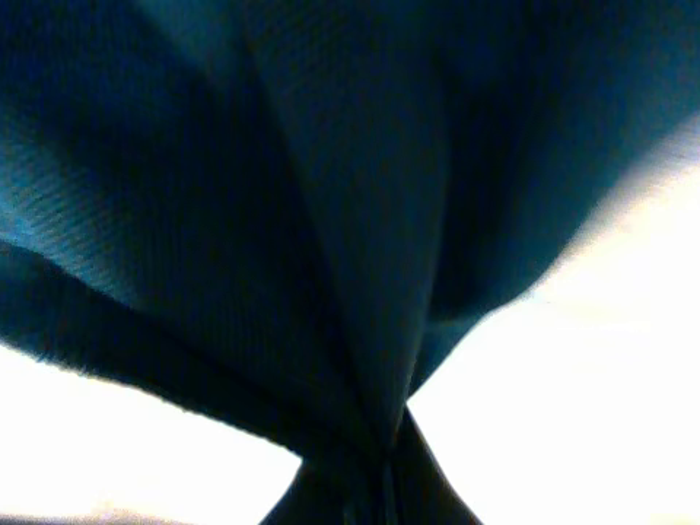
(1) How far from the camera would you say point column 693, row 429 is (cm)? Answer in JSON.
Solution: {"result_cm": 12.9}
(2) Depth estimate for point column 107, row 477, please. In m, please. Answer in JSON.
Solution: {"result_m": 0.165}
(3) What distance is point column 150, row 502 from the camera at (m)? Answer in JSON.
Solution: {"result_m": 0.175}
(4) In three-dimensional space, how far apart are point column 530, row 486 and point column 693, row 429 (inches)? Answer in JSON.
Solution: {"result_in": 2.1}
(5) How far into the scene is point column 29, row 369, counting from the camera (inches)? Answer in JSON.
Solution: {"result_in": 5.1}
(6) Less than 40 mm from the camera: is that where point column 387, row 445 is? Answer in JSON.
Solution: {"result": false}
